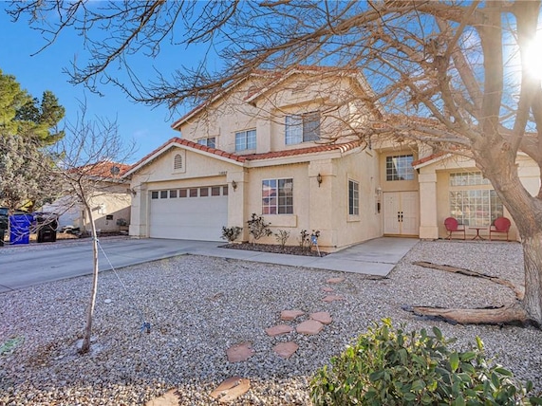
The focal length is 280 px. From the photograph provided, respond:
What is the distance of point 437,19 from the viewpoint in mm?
3926

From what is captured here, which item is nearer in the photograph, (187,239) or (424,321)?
(424,321)

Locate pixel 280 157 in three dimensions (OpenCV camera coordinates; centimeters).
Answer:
(38, -178, 1119)

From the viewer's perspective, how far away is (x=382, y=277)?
263 inches

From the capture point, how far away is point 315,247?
34.0 ft

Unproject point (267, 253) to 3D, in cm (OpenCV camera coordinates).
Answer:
(-13, 181, 1008)

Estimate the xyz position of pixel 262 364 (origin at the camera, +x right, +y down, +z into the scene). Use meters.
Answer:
(-0.10, 1.82, 3.19)

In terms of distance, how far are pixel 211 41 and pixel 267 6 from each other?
78 cm

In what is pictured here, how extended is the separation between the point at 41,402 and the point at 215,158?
10.9 meters

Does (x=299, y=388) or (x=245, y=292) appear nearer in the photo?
(x=299, y=388)

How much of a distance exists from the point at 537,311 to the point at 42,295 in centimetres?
856

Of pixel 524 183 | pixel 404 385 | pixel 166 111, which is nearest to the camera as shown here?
pixel 404 385

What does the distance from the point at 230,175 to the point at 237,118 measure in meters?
3.48

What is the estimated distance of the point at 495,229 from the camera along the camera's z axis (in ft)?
42.3

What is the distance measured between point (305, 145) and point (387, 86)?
715cm

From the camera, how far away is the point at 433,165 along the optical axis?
44.7ft

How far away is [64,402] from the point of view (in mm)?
2628

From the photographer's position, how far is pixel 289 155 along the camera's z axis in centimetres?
1096

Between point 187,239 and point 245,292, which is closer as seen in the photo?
point 245,292

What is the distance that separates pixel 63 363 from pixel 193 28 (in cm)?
408

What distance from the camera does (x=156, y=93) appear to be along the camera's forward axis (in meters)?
3.69

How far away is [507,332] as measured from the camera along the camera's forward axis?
13.0ft

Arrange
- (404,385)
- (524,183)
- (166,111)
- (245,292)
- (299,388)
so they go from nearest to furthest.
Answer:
1. (404,385)
2. (299,388)
3. (166,111)
4. (245,292)
5. (524,183)
